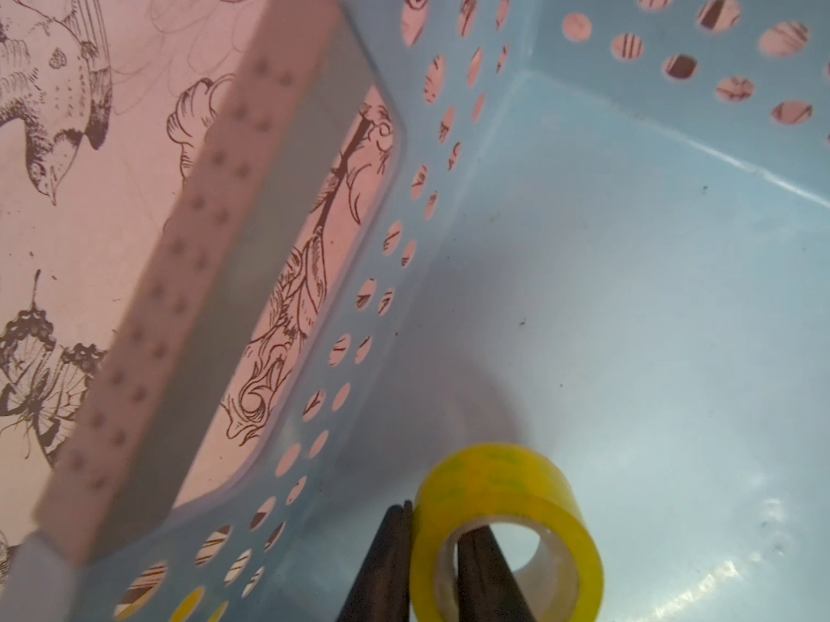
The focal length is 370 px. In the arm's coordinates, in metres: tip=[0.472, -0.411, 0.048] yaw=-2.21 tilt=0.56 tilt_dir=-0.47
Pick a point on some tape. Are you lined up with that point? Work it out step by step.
Tape: pixel (508, 498)
Spot straight below the gripper: (437, 527)
Gap right in the picture ≈ 0.017 m
Gap up in the picture ≈ 0.014 m
Picture right, in the arm's axes = (cos(yaw), sin(yaw)) = (cos(-2.21), sin(-2.21)) = (-0.597, -0.803)
Picture up, in the arm's axes = (-sin(yaw), cos(yaw)) = (0.803, -0.597)
Move = gap right × picture right + gap up × picture up = 0.017 × (-0.597, -0.803) + 0.014 × (0.803, -0.597) = (0.001, -0.022) m
Goal = tip + move = (0.472, -0.411) + (0.001, -0.022) = (0.473, -0.433) m
Length of the move = √(0.001² + (-0.022)²) = 0.022 m
Lined up (within 0.02 m)? 0.022 ≥ 0.02, so no
